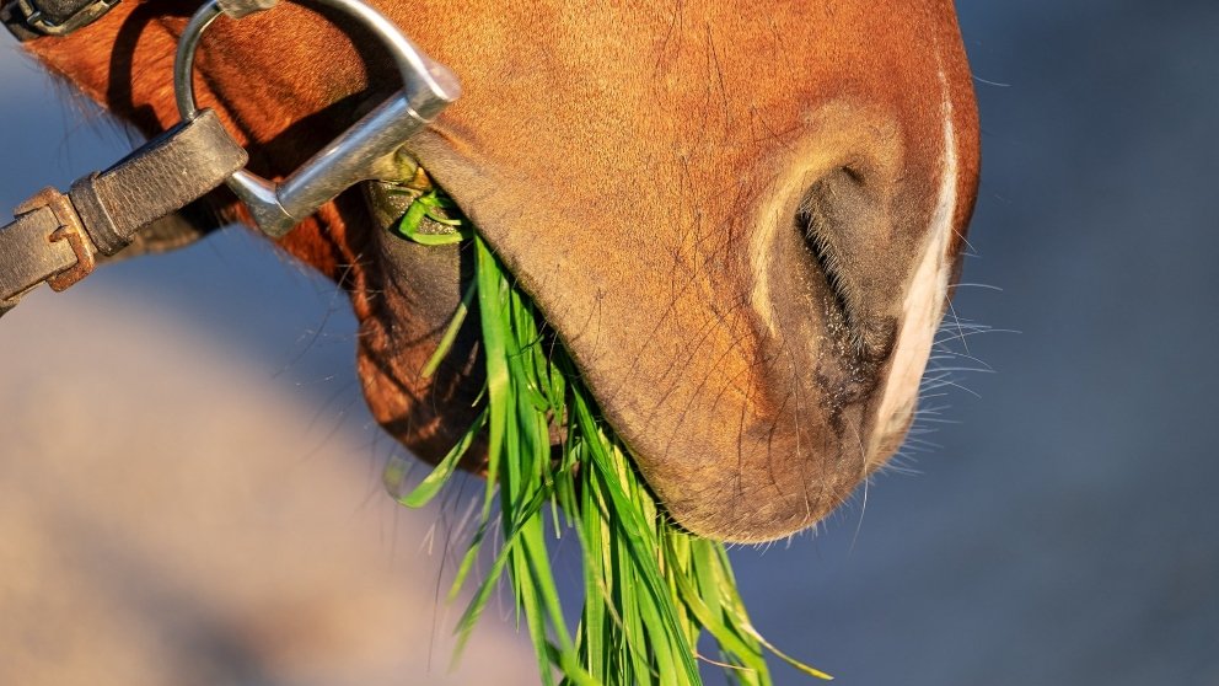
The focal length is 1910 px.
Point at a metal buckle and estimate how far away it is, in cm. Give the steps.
Position in the image: (64, 234)
Opposite edges: (46, 188), (80, 279)
Size in pixels = √((80 - 46)² + (279 - 188)²) = 97 px
Physical size ≈ 3.0 cm
Distance from the camera = focal length · physical size / size in pixels = 1910 · 3.0 / 97 = 59.1 cm
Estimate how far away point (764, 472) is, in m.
0.621
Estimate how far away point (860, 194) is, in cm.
58.7
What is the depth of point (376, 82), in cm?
58.7
